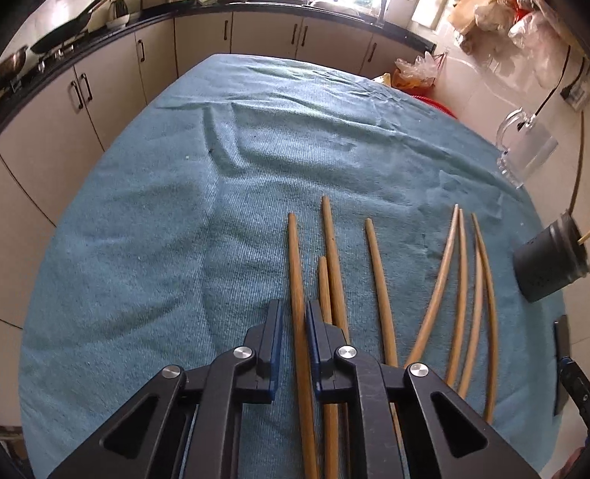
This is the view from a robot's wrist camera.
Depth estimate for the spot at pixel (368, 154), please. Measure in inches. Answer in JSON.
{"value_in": 8.4}
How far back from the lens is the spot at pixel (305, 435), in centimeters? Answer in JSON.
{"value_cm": 9.1}
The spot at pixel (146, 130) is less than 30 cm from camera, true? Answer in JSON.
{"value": true}
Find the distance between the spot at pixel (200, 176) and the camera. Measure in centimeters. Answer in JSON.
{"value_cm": 16.4}
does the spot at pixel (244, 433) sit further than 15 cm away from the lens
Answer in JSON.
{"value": false}
